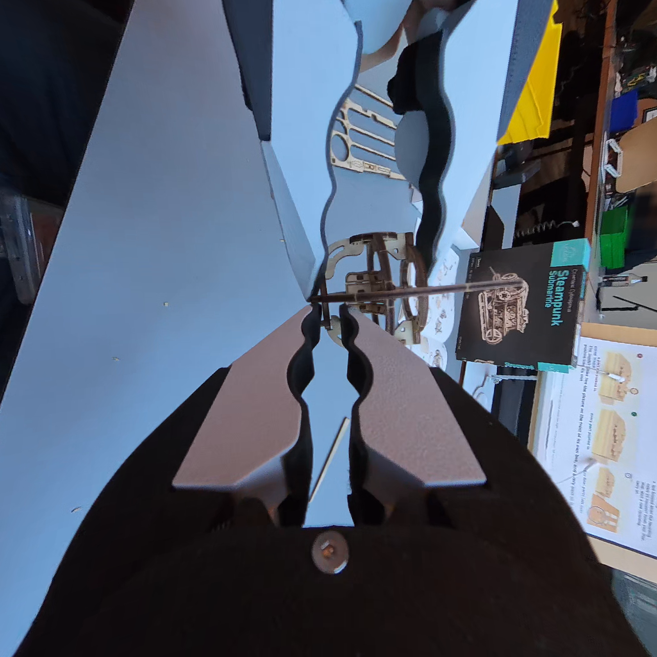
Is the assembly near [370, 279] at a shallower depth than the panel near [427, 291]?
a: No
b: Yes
a

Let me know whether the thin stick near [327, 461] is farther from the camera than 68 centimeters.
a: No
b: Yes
a

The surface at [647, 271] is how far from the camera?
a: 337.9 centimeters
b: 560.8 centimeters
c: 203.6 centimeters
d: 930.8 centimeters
a

